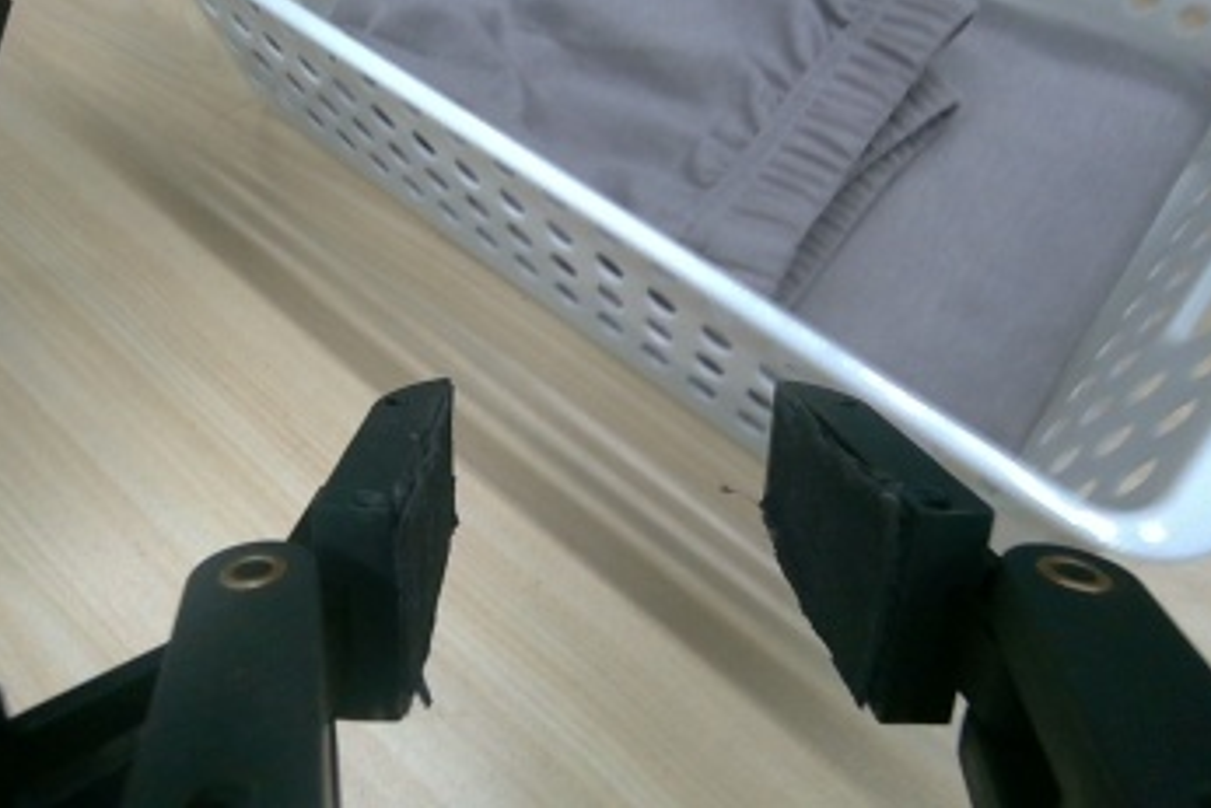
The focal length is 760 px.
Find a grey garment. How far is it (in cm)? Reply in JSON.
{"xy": [960, 292], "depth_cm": 22.0}
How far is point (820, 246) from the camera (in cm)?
22.0
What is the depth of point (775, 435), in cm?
10.2
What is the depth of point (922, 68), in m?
0.219
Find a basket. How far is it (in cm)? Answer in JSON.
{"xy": [1146, 466], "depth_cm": 13.6}
